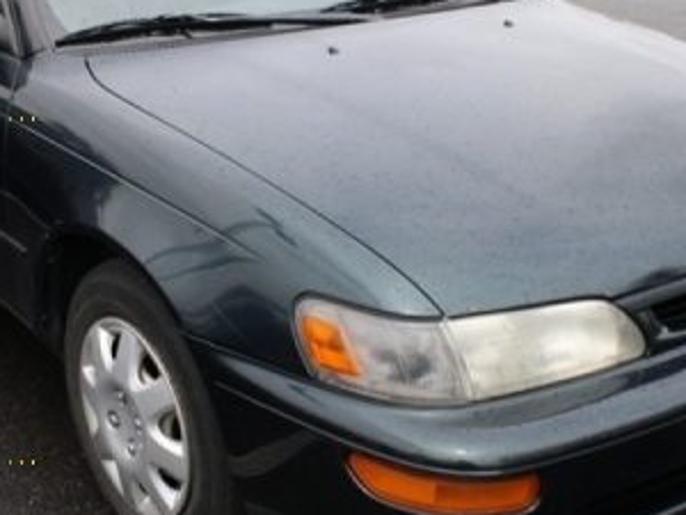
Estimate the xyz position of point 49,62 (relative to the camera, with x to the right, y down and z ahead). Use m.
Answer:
(-0.71, -0.47, 3.12)

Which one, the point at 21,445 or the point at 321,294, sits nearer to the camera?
the point at 321,294

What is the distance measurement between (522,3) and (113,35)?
4.06 feet

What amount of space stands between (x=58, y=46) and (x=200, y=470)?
114 cm

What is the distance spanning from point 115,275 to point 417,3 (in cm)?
132

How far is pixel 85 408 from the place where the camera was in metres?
3.03

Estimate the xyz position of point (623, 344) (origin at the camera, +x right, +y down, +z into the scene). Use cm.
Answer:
(51, 16, 242)

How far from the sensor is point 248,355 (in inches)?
96.8

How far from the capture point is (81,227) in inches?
112

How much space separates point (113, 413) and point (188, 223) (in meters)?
0.59

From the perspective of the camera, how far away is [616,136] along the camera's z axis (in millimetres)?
2840

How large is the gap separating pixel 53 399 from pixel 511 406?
1775 mm

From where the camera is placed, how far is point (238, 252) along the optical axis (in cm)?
249

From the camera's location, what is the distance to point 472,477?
2242 millimetres

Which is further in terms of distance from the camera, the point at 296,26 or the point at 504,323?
the point at 296,26

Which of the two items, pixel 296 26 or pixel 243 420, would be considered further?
pixel 296 26

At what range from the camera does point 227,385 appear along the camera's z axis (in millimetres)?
2501

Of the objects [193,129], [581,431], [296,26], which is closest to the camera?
[581,431]

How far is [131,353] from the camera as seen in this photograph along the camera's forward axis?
281 centimetres

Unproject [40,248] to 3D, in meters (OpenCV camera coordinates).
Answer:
(-0.71, -0.02, 3.04)

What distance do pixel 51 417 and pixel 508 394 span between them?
1.68m

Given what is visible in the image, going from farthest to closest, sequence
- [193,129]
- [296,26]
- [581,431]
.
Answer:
[296,26], [193,129], [581,431]

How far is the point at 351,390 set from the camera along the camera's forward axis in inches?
92.4
